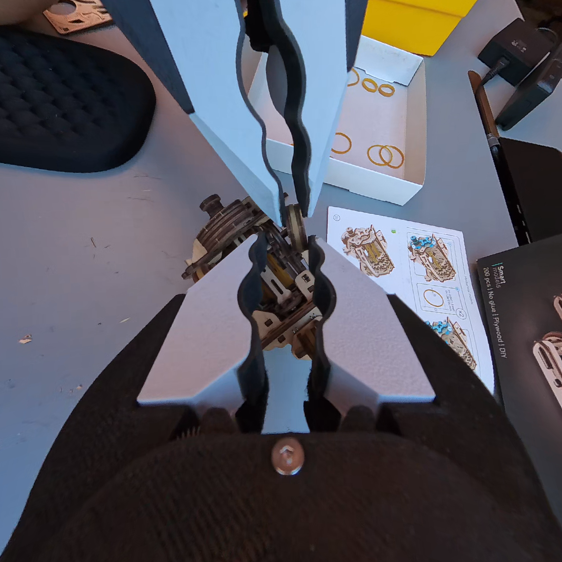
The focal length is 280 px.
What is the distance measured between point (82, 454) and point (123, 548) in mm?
22

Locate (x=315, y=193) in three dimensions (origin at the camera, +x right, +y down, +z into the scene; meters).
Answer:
(0.018, -0.044, 0.133)

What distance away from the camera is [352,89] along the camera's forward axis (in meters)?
0.304

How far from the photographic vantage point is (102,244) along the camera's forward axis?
21.2 centimetres

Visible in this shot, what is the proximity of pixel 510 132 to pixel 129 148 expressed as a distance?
1.449 feet

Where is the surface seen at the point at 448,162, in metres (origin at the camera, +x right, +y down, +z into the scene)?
(0.191, -0.136, 0.297)

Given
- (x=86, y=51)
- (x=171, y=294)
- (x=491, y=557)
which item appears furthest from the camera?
(x=86, y=51)

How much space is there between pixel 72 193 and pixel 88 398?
215 millimetres

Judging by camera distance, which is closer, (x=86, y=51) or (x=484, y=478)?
(x=484, y=478)

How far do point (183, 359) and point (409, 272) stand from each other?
225 millimetres

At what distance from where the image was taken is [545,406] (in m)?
0.191

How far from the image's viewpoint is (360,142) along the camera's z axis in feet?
0.928

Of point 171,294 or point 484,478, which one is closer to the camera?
point 484,478

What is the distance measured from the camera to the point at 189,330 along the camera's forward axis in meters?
0.083

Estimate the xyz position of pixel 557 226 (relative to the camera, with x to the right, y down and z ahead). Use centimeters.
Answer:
(31.2, -6.4, 29.5)

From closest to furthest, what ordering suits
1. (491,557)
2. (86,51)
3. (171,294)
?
(491,557) → (171,294) → (86,51)

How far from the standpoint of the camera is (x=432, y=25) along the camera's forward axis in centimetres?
30.7

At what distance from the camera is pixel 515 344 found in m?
0.213

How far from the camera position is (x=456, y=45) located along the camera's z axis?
0.370 metres

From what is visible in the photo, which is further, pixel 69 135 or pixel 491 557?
pixel 69 135

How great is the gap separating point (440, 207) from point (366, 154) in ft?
0.310

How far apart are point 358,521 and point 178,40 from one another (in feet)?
0.420

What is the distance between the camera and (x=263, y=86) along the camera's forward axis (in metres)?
0.280
